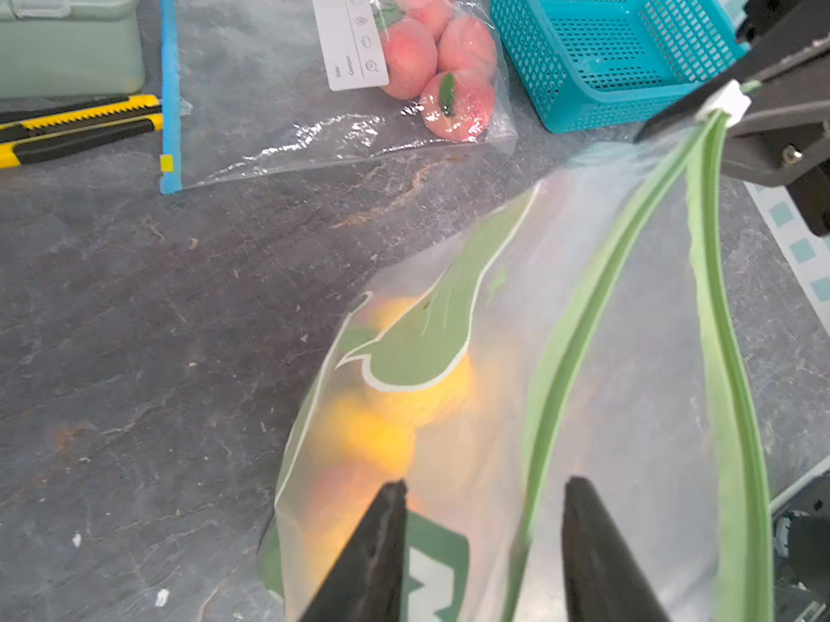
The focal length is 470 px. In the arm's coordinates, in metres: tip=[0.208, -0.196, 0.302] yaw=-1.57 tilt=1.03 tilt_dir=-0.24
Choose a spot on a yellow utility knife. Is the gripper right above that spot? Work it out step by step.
Yellow utility knife: at (0, 141)
Going straight down, the gripper lands at: (331, 522)
Gap right in the picture ≈ -0.263 m
Gap up in the picture ≈ 0.220 m
Picture right, in the arm's axes = (cos(yaw), sin(yaw)) = (cos(-1.57), sin(-1.57)) = (0.001, -1.000)
Picture up, in the arm's axes = (-sin(yaw), cos(yaw)) = (1.000, 0.001)
Move = gap right · picture right + gap up · picture up = -0.263 · (0.001, -1.000) + 0.220 · (1.000, 0.001) = (0.220, 0.263) m
New position = tip + move = (0.208, -0.196) + (0.220, 0.263) = (0.428, 0.067) m
Length of the move = √(0.220² + 0.263²) = 0.343 m
Lined up (within 0.02 m)? 0.343 ≥ 0.02, so no
